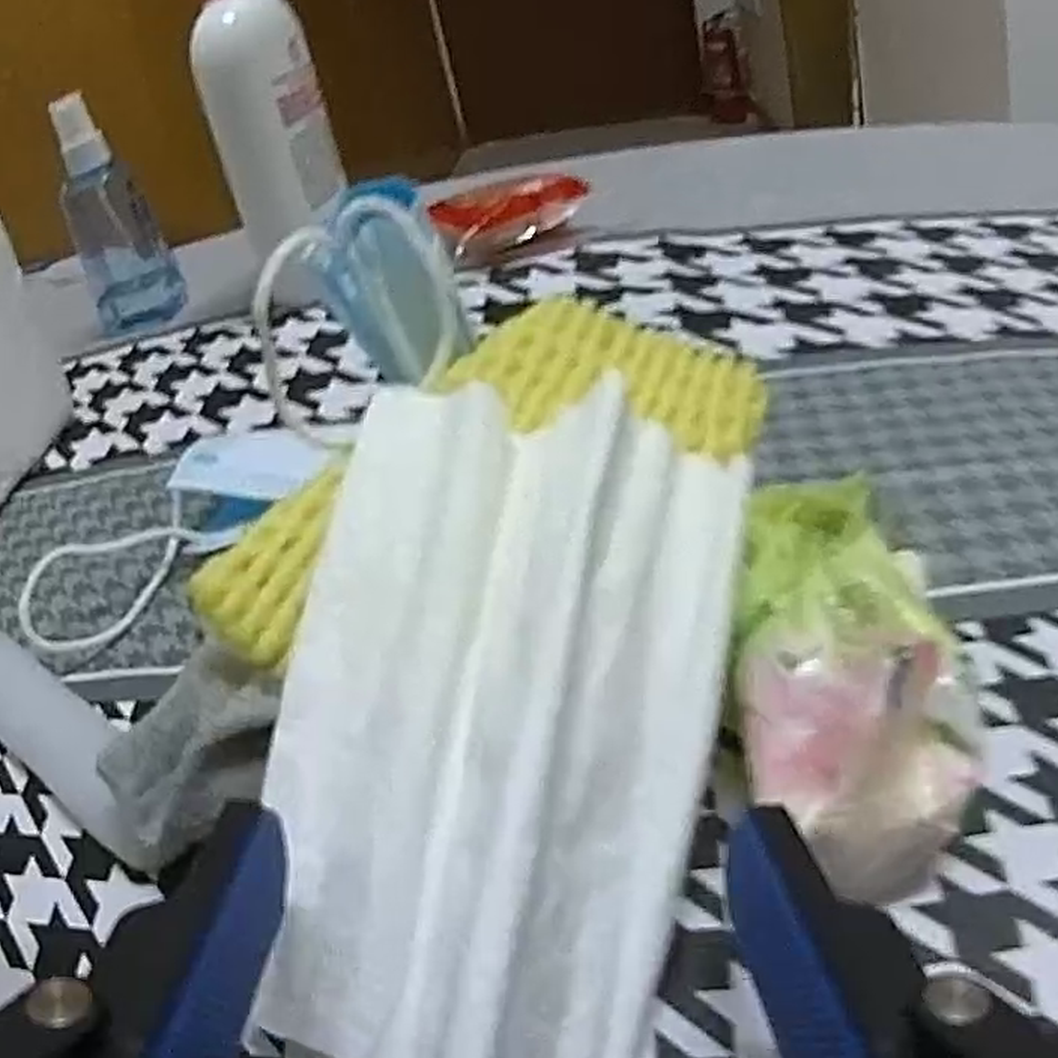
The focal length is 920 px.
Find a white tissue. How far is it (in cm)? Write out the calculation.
Pixel: (504, 749)
Opposite edges: (283, 695), (702, 793)
Apparent size = sqrt((702 - 283)^2 + (793 - 695)^2) = 430 px
Physical size ≈ 6.6 cm
Depth = focal length * physical size / apparent size = 920 * 6.6 / 430 = 14.1 cm
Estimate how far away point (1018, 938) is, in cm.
12.4
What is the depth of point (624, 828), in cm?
13.0
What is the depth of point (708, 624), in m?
0.141
